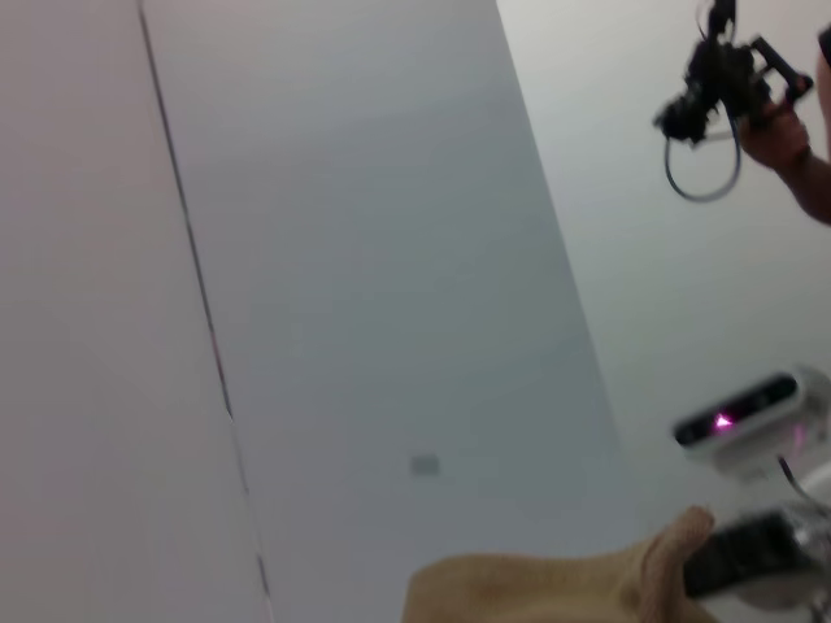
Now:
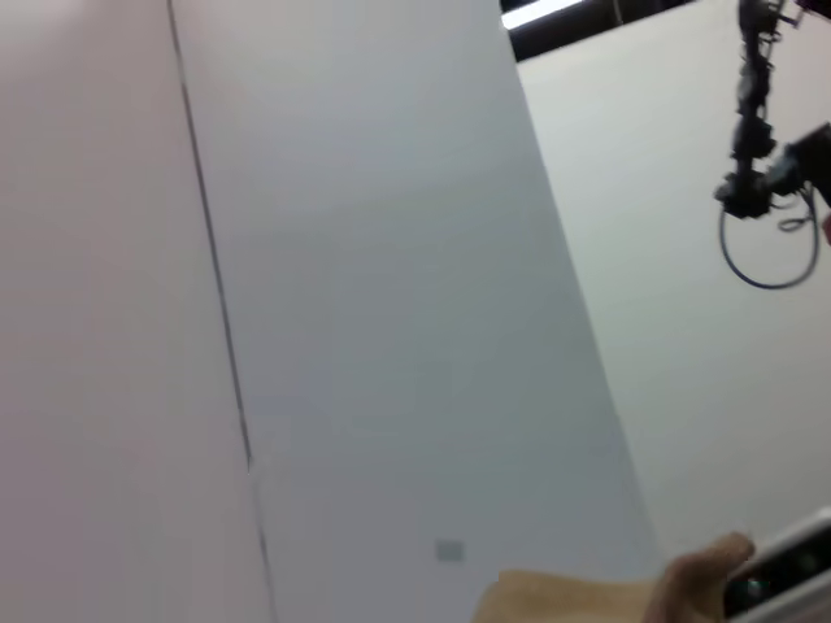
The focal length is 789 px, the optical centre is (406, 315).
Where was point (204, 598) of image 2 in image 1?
[198, 529]
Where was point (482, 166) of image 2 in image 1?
[454, 83]
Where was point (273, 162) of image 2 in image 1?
[235, 83]
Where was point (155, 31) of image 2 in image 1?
out of view
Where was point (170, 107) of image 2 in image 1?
[121, 24]
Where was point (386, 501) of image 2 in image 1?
[370, 425]
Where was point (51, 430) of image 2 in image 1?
[36, 379]
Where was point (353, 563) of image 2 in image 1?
[340, 486]
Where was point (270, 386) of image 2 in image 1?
[247, 316]
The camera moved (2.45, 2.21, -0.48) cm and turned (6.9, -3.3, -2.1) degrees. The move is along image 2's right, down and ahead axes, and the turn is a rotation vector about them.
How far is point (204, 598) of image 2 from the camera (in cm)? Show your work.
Match in image 1: (198, 529)
Lens distortion: small
Corrected for the turn = (198, 529) rotated by (-6.9, 3.3, 2.1) degrees = (229, 624)
Disparity in y = 624 - 598 = 26 px
Pixels from centre = 624 - 315 = 309 px
Depth = (focal length × move down - pixels from centre × move ahead) / disparity = (789 × 2.21 - 309 × (-0.48)) / 26 = (1743.69 - (-148.32)) / 26 = 1892.01 / 26 = 72.8 cm
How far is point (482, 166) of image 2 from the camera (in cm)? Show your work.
Match in image 1: (454, 83)
Lens distortion: small
Corrected for the turn = (454, 83) rotated by (-6.9, 3.3, 2.1) degrees = (505, 185)
Disparity in x = 505 - 482 = 23 px
Pixels from centre = 505 - 406 = 99 px
Depth = (focal length × move right - pixels from centre × move ahead) / disparity = (789 × 2.45 - 99 × (-0.48)) / 23 = (1933.05 - (-47.52)) / 23 = 1980.57 / 23 = 86.1 cm
